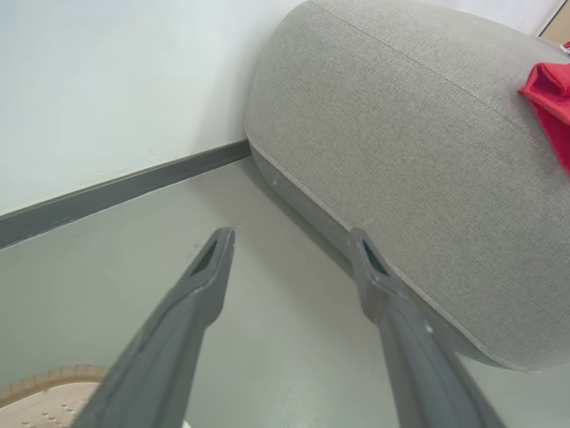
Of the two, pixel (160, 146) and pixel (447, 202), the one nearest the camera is pixel (447, 202).
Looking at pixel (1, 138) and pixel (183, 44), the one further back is pixel (183, 44).
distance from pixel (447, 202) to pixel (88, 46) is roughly 42 centimeters
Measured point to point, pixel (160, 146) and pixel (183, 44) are 16 centimeters apart.
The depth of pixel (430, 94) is 30 centimeters.
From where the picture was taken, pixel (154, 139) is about 44 centimeters away.
